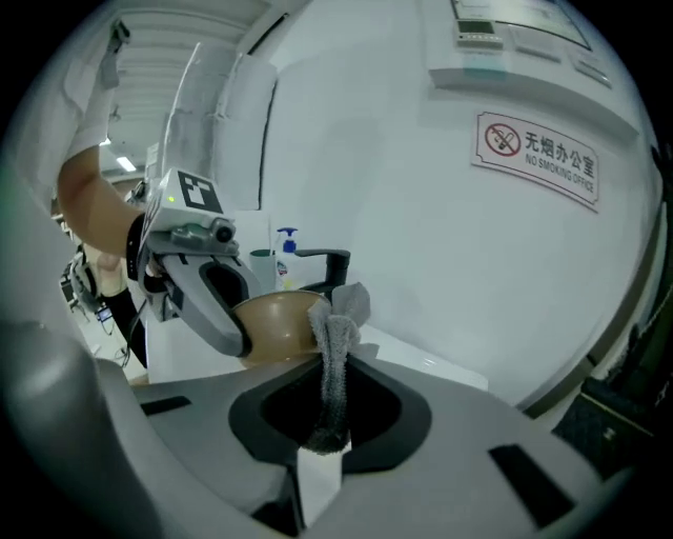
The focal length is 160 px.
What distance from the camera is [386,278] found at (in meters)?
0.34

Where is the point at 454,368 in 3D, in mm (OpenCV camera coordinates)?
(239, 198, 246)

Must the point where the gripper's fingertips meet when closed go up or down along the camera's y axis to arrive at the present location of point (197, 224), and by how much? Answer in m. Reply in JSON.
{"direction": "up", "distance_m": 0.100}

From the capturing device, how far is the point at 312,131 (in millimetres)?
371

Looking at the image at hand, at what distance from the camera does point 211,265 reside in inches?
5.21

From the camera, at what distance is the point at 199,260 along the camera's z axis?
0.405 ft

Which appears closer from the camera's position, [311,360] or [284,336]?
[311,360]

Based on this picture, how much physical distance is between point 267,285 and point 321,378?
400mm

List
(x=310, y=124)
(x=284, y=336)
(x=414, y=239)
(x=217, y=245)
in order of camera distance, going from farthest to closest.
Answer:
1. (x=310, y=124)
2. (x=414, y=239)
3. (x=217, y=245)
4. (x=284, y=336)

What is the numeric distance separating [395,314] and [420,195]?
0.833 feet

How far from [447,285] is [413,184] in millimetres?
203

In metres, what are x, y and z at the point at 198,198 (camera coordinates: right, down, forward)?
(-0.141, -0.074, 0.123)

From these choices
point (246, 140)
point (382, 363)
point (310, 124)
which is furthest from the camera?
point (246, 140)

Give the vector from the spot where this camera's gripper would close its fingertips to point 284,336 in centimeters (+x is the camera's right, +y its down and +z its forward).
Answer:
(-3.4, -0.1, 1.0)

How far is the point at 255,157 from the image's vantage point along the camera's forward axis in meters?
0.51

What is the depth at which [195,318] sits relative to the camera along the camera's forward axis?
94mm

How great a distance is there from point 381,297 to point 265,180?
59.9 centimetres

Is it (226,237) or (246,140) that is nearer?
(226,237)

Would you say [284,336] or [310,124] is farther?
[310,124]

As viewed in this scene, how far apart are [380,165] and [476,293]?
0.32m

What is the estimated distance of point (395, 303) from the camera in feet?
1.10

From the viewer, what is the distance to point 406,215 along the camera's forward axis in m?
0.29

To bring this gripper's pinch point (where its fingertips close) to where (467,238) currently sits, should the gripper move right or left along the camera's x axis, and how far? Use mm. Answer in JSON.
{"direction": "right", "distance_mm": 235}

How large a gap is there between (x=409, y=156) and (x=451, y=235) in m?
0.17

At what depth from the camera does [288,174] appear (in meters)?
0.46

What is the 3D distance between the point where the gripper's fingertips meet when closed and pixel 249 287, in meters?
0.11

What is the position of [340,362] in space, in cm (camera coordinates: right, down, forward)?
(0.2, 5.8, 9.2)
